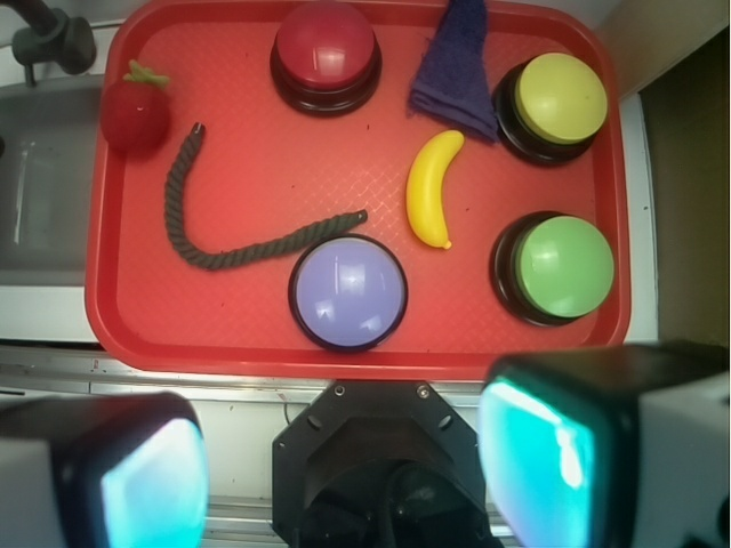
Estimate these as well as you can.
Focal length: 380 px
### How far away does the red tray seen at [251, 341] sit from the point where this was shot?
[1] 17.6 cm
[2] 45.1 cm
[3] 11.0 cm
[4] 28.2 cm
4

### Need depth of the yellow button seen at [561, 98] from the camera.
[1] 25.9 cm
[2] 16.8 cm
1

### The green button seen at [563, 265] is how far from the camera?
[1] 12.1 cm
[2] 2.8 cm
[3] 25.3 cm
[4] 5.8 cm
3

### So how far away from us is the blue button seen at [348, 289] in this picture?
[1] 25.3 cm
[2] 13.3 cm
1

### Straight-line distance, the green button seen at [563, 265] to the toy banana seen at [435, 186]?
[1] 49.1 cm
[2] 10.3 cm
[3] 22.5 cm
2

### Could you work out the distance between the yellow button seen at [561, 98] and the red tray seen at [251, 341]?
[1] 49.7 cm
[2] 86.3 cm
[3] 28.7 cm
3

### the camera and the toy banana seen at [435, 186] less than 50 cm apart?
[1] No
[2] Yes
2

